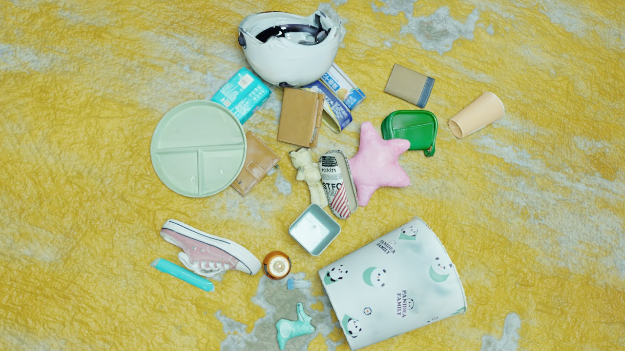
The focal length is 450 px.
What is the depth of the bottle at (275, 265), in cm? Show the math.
Edge pixels: (276, 250), (276, 279)
Real size ≈ 6.4 cm
Size in the image = 279 − 250 = 29 px
Depth = focal length × real size ÷ size in the image = 450 × 6.4 ÷ 29 = 99.3 cm
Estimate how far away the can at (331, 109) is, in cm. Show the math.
Edge pixels: (308, 84), (345, 127)
Real size ≈ 13.9 cm
Size in the image = √((345 − 308)² + (127 − 84)²) = 57 px
Depth = focal length × real size ÷ size in the image = 450 × 13.9 ÷ 57 = 109.7 cm
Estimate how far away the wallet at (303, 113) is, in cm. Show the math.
Edge pixels: (304, 90), (297, 145)
Real size ≈ 13.2 cm
Size in the image = √((304 − 297)² + (145 − 90)²) = 55 px
Depth = focal length × real size ÷ size in the image = 450 × 13.2 ÷ 55 = 108.0 cm
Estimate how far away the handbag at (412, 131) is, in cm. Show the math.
Edge pixels: (381, 129), (437, 129)
Real size ≈ 14.1 cm
Size in the image = 437 − 381 = 56 px
Depth = focal length × real size ÷ size in the image = 450 × 14.1 ÷ 56 = 113.3 cm
